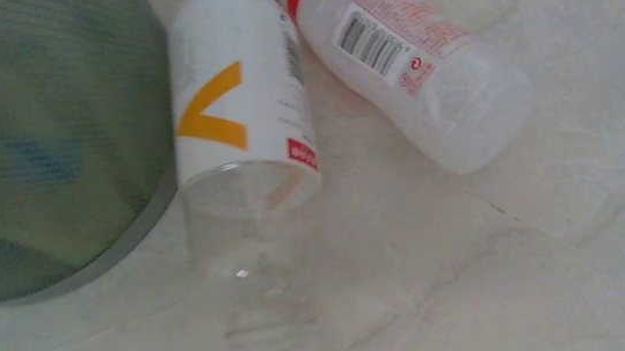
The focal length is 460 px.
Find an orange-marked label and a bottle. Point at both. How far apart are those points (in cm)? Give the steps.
Orange-marked label: pixel (202, 126), depth: about 19.7 cm
Bottle: pixel (459, 101), depth: about 19.2 cm
Difference across the image: about 11.1 cm
Depth difference = 19.7 - 19.2 = 0.5 cm
Distance = sqrt(difference across the image^2 + depth difference^2) = sqrt(11.1^2 + 0.5^2) = 11.1 cm
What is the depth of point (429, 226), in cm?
23.7
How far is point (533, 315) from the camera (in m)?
0.22
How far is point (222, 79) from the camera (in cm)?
20.1
